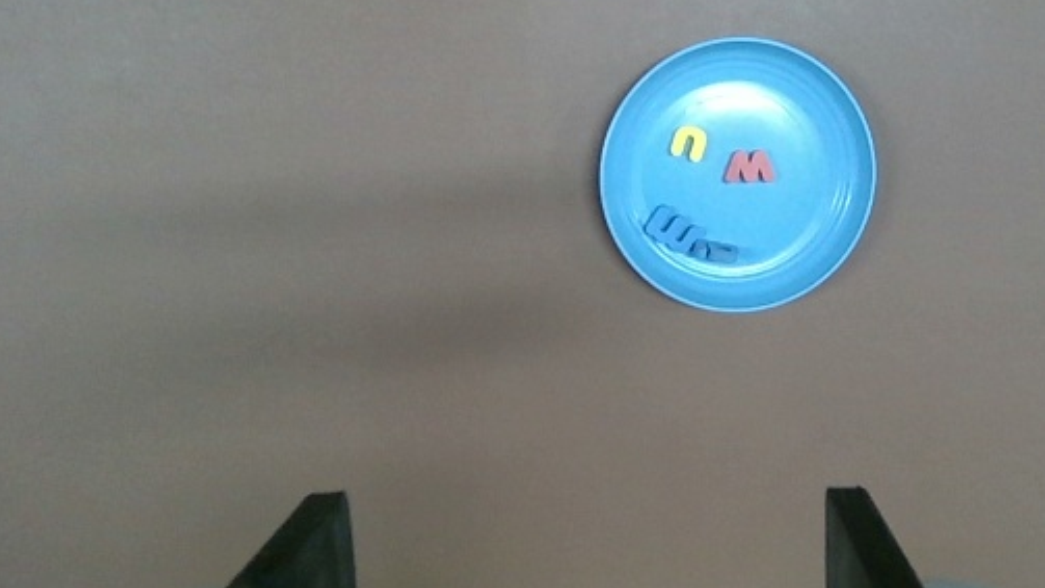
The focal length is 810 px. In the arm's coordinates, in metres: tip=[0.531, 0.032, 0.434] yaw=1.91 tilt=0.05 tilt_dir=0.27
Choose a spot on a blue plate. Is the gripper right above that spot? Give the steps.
Blue plate: pixel (738, 152)
Where the gripper would land: (625, 197)
Gap right in the picture ≈ 0.083 m
Gap up in the picture ≈ 0.030 m
Picture right, in the arm's axes = (cos(yaw), sin(yaw)) = (cos(1.91), sin(1.91)) = (-0.333, 0.943)
Picture up, in the arm's axes = (-sin(yaw), cos(yaw)) = (-0.943, -0.333)
Move = gap right · picture right + gap up · picture up = 0.083 · (-0.333, 0.943) + 0.030 · (-0.943, -0.333) = (-0.056, 0.068) m
New position = tip + move = (0.531, 0.032) + (-0.056, 0.068) = (0.475, 0.100) m
Distance to move = √((-0.056)² + 0.068²) = 0.088 m
Lined up (within 0.02 m)? 0.088 ≥ 0.02, so no
